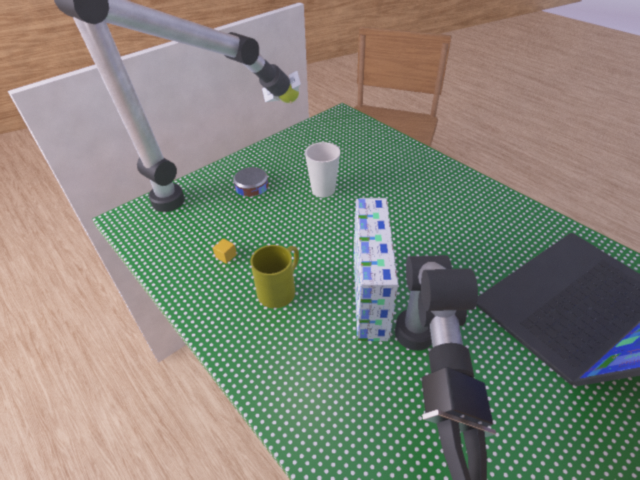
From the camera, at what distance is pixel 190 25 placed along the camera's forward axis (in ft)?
2.96

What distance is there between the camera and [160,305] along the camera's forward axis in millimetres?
864

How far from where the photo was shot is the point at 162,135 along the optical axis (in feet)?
4.18

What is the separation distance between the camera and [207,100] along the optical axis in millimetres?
1311

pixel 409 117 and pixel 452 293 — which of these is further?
pixel 409 117

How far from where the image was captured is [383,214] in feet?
2.61

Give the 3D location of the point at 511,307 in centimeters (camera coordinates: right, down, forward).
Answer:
(35.8, 12.6, 82.6)

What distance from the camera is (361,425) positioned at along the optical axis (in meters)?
0.69

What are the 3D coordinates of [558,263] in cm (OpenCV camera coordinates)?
(48.6, 4.8, 90.0)

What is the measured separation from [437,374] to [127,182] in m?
1.06

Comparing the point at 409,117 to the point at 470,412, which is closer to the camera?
the point at 470,412

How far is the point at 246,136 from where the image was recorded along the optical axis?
1.48 metres

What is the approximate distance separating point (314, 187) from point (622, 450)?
0.76 m

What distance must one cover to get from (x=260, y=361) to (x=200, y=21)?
3.11 m

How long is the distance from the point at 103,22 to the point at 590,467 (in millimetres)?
1052

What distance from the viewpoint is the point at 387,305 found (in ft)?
2.36

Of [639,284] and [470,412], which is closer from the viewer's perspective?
[470,412]
